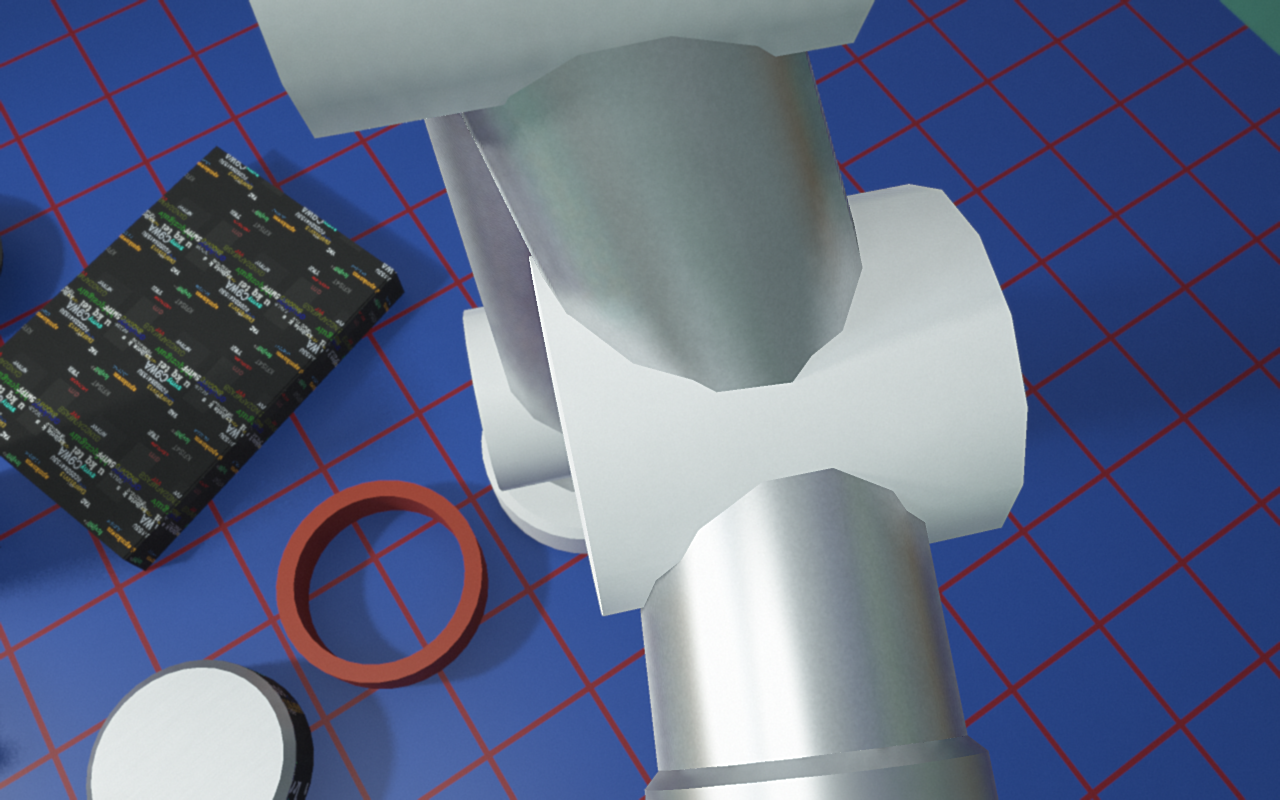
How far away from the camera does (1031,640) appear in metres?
0.485

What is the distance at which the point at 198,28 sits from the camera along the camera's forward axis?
2.013ft

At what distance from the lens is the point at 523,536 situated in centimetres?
50.1

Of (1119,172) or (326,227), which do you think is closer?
(326,227)

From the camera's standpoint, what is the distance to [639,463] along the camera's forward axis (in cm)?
17.9

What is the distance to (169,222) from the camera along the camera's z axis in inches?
21.20

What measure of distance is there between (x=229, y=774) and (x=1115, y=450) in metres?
0.431

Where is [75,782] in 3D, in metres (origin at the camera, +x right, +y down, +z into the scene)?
(-0.246, 0.167, 0.459)

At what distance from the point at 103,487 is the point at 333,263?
5.92 inches

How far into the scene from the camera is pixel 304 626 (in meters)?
0.463

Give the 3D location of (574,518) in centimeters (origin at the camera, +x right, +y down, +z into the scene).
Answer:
(-2.9, 5.3, 46.9)

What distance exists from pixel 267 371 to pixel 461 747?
200 mm

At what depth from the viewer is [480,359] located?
0.391 m

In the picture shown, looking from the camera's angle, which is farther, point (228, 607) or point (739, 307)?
point (228, 607)

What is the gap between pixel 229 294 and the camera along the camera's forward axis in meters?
0.523

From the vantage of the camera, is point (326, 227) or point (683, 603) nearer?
point (683, 603)

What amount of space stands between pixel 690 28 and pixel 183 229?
1.520 ft
